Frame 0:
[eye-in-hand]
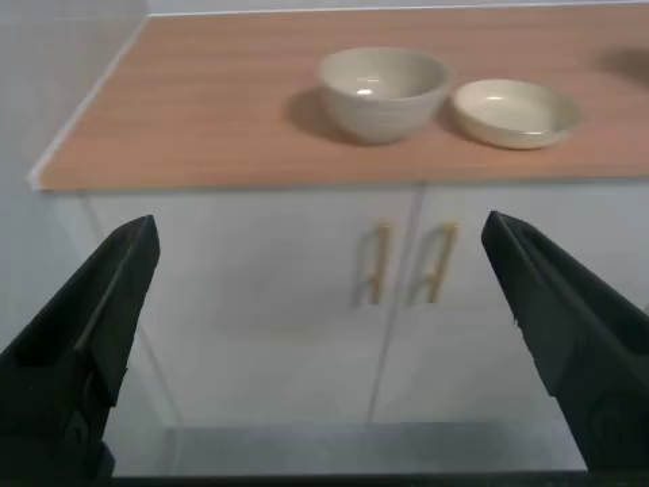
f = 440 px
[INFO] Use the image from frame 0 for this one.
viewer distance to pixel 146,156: 42.1 centimetres.
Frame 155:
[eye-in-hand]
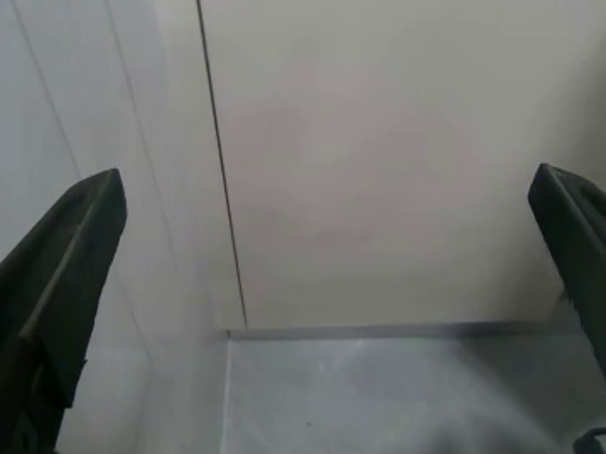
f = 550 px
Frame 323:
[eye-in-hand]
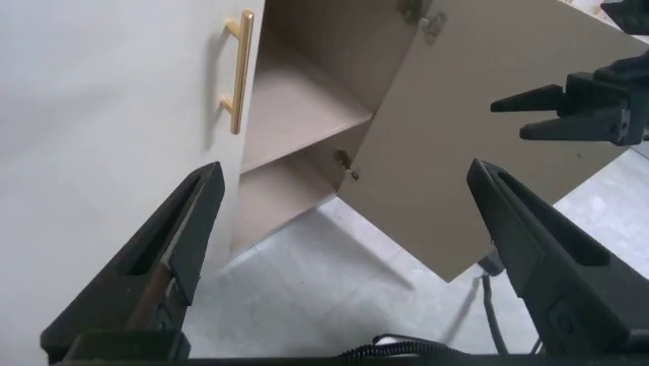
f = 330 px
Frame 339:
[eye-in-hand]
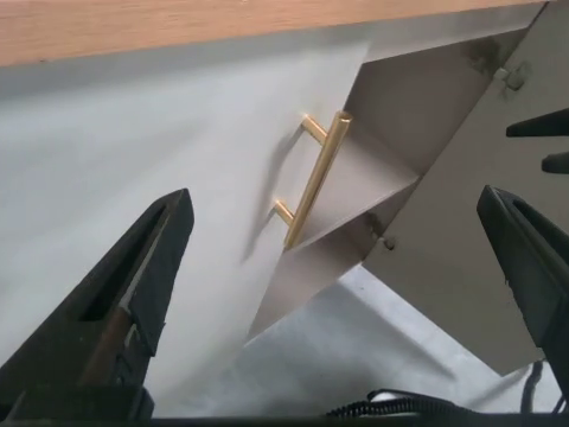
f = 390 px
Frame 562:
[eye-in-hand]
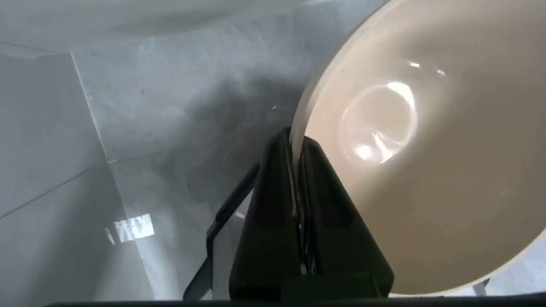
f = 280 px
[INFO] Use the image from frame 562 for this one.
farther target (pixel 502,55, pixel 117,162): Pixel 117,162.
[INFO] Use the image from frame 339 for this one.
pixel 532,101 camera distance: 51.9 centimetres.
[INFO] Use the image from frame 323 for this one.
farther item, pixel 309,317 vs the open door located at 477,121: Pixel 309,317.
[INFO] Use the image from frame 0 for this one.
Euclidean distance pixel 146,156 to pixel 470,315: 43.8 centimetres.
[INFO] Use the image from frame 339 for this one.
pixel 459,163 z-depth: 64.6 centimetres.
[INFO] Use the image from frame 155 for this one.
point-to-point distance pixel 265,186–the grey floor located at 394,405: 36.3 centimetres.
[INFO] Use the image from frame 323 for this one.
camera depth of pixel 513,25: 51.4 centimetres.
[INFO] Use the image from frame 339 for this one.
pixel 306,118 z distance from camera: 33.5 centimetres.
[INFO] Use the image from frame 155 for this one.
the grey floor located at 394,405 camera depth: 76.6 centimetres.
